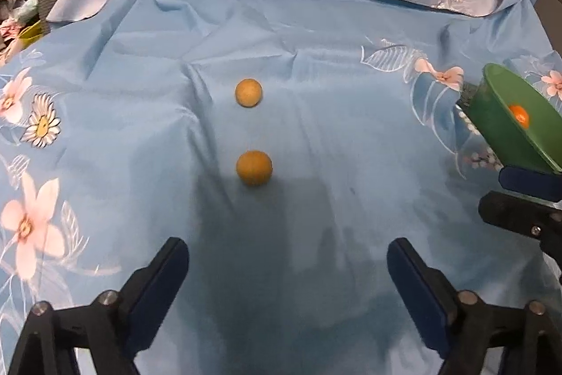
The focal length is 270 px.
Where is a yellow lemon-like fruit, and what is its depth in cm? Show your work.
Location: (254, 168)
Opposite edges: (236, 168), (272, 168)
Apparent size = 272 - 236 = 36 px
True size ≈ 2.6 cm
Depth = focal length × true size / apparent size = 270 × 2.6 / 36 = 19.5 cm
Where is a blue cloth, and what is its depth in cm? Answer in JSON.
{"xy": [106, 146], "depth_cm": 19.1}
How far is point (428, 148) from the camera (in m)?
0.261
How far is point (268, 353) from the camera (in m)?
0.132
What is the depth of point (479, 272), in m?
0.168
